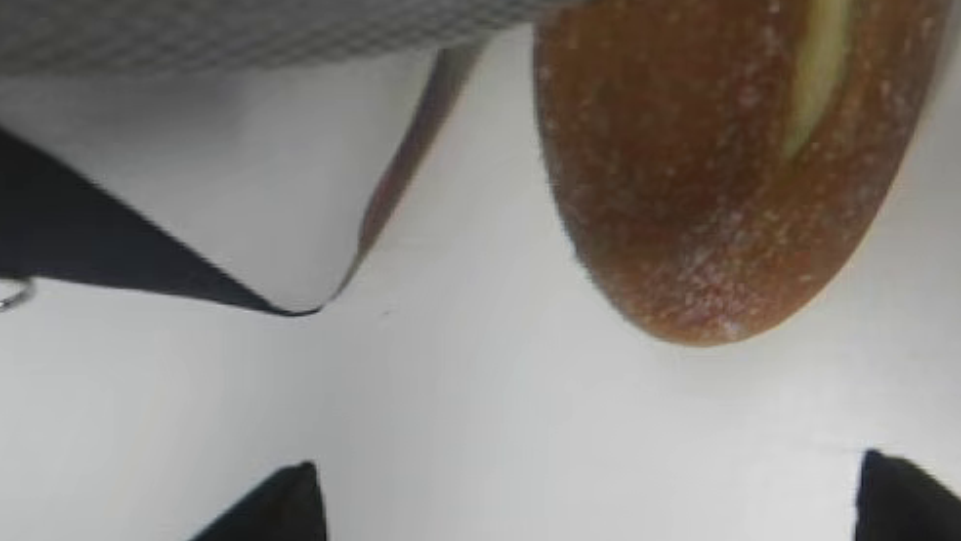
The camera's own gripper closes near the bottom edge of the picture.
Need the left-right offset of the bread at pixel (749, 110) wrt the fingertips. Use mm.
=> 24 mm to the right.
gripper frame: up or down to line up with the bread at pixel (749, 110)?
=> Up.
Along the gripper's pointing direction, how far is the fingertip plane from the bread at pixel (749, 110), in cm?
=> 3.6 cm.
